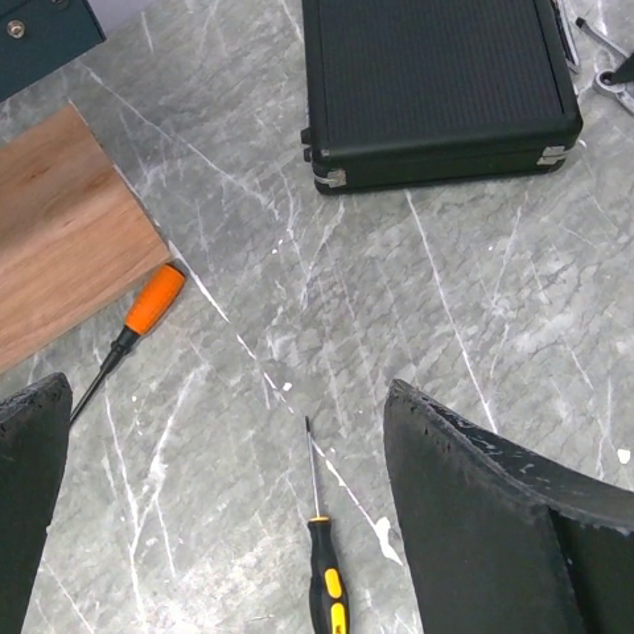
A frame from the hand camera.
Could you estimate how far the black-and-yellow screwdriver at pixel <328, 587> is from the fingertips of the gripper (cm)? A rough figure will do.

Around 29 centimeters to the black-and-yellow screwdriver at pixel <328, 587>.

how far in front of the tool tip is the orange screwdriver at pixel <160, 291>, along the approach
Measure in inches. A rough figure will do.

Around 10 inches to go.

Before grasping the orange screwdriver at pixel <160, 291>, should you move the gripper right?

no

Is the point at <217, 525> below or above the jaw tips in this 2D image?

In the 2D image, the point at <217, 525> is below the jaw tips.

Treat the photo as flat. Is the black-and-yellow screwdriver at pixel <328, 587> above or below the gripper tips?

The black-and-yellow screwdriver at pixel <328, 587> appears below the gripper tips in the photo.

